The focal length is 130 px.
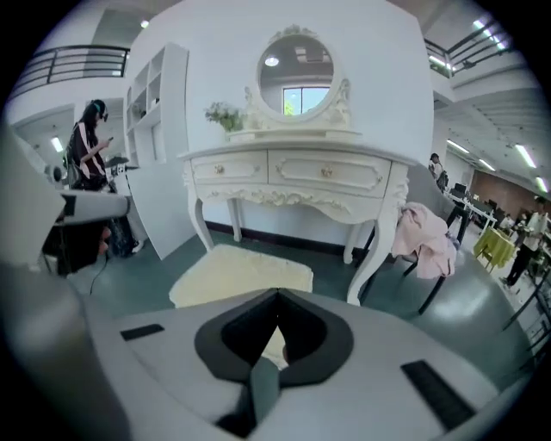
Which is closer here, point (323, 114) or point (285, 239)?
point (323, 114)

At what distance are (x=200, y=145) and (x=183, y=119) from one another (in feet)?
1.083

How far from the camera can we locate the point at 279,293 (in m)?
0.097

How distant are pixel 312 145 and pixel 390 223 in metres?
0.375

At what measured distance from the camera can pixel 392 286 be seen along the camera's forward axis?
2.347 ft

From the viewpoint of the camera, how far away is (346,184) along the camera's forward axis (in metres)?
0.362

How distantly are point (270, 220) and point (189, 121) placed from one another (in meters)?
1.165

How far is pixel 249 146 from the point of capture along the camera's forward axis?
16.37 inches

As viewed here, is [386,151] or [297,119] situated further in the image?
[297,119]

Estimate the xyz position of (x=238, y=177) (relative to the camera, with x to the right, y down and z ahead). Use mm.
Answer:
(-155, -186, 492)

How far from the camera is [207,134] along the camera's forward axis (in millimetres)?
861

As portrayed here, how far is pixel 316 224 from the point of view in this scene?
0.939 m

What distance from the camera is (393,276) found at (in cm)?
77.9

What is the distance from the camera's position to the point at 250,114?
678mm

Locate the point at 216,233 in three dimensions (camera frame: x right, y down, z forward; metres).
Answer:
(-0.637, 0.110, 1.299)

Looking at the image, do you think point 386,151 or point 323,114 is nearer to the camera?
point 386,151

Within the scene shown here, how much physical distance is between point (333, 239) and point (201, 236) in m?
0.932

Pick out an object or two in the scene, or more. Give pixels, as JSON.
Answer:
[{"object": "person", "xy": [86, 146]}, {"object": "stool", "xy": [241, 271]}]
